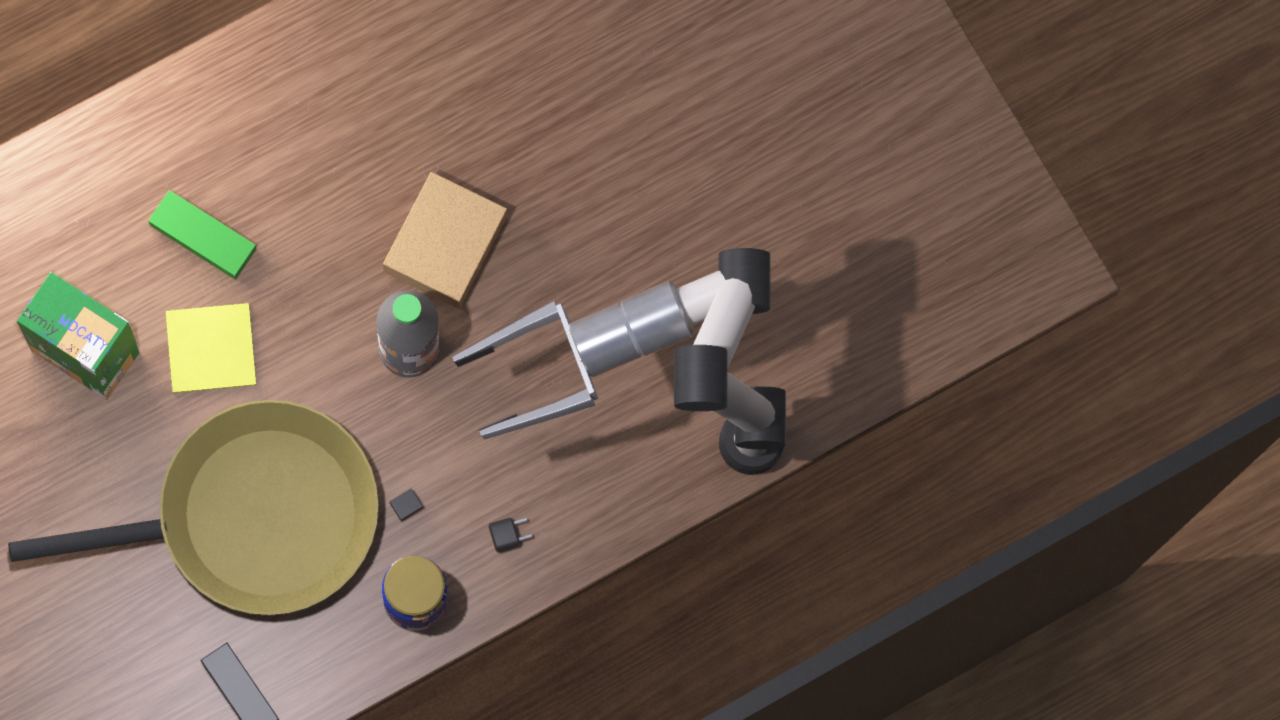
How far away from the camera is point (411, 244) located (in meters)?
4.559

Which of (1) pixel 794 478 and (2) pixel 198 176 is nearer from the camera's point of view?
(2) pixel 198 176

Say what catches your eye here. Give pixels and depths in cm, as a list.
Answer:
- block (202, 235): 456.7 cm
- pan (254, 509): 452.8 cm

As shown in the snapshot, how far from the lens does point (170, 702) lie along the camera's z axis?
14.713ft

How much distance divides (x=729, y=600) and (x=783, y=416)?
3.228 feet

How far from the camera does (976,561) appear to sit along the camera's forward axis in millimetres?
5385

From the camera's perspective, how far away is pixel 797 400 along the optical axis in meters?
4.585

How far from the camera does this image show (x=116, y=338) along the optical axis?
14.434 feet

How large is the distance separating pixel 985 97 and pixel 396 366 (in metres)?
0.747

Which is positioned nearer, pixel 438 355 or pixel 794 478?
pixel 438 355

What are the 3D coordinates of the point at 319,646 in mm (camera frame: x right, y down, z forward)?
(-354, 316, 4504)

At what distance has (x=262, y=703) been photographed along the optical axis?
14.632 ft

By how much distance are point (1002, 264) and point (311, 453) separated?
2.657 feet

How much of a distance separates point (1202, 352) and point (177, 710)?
1641 millimetres

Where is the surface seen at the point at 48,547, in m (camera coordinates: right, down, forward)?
(-0.645, 0.204, 4.445)

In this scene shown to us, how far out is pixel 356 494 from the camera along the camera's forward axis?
14.860 feet

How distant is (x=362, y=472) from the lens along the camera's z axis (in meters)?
4.513
